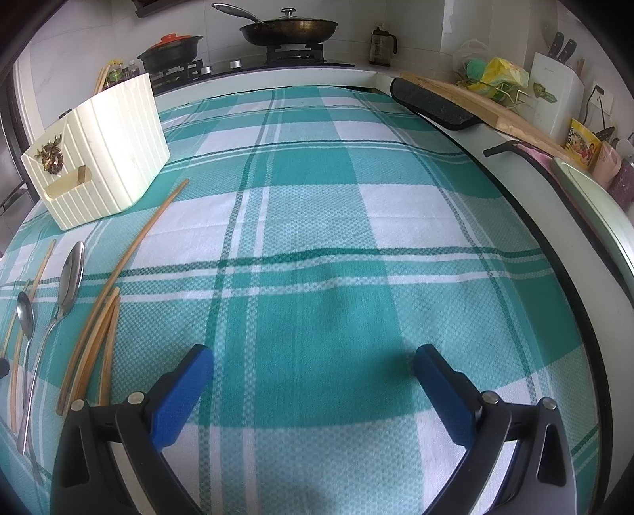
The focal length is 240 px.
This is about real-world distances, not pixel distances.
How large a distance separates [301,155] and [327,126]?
0.103m

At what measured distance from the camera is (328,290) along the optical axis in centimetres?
13.2

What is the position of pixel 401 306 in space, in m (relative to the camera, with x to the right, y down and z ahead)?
(0.049, 0.018, 0.125)

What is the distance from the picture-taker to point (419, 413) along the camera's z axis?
0.091 m

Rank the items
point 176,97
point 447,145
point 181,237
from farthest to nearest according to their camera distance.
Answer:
point 176,97
point 447,145
point 181,237

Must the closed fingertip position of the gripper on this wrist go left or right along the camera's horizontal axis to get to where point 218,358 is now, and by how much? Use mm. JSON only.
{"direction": "left", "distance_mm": 48}

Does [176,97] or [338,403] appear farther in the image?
[176,97]

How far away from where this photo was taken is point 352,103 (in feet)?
1.211

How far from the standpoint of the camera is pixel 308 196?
0.183 metres

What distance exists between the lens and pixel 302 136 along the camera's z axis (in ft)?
0.856

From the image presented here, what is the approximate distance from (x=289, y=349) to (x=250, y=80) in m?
0.598

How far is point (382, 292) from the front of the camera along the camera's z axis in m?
0.131

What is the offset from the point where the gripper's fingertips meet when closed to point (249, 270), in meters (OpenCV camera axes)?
(-0.039, -0.039, 0.013)

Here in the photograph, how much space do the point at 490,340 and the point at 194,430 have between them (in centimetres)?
16.3

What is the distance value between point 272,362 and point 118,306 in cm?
11.3

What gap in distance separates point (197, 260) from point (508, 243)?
244mm

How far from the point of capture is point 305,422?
0.092 metres

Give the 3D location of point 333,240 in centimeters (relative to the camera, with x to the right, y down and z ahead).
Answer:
(1.3, -2.1, 15.5)

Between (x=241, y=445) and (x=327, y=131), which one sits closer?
(x=241, y=445)

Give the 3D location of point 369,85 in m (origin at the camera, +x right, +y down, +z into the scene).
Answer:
(0.140, -0.465, 0.458)

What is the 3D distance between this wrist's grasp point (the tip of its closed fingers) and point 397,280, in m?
0.058

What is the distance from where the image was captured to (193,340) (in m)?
0.115

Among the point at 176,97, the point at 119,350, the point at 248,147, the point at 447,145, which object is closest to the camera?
the point at 119,350

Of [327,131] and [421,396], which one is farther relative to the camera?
[327,131]

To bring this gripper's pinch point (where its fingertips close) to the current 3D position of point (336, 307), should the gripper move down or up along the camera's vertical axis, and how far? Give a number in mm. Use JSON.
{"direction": "up", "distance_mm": 19}

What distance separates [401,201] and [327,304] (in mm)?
113

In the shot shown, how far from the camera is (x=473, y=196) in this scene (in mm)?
195
